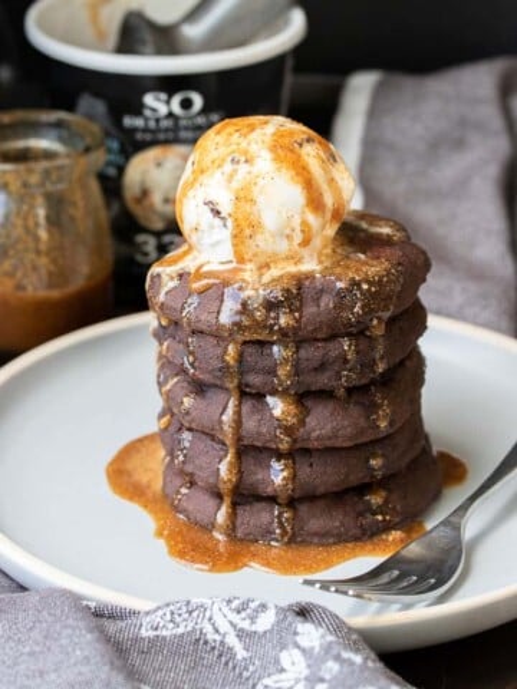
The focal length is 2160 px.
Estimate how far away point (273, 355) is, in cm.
63.4
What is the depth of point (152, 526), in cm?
66.7
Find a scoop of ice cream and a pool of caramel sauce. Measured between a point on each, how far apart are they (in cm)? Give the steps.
Scoop of ice cream: pixel (263, 194), depth ~ 63.1 cm
Pool of caramel sauce: pixel (230, 551), depth ~ 65.1 cm
Offset across the image ~ 10.7 cm
Depth offset = 65.1 - 63.1 = 2.0 cm
Total distance = sqrt(offset across the image**2 + depth offset**2) = sqrt(10.7**2 + 2.0**2) = 10.9 cm
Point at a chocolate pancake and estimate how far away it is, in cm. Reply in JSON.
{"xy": [299, 294], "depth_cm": 62.8}
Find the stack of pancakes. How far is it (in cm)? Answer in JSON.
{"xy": [297, 392], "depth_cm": 63.9}
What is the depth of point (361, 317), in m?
0.631
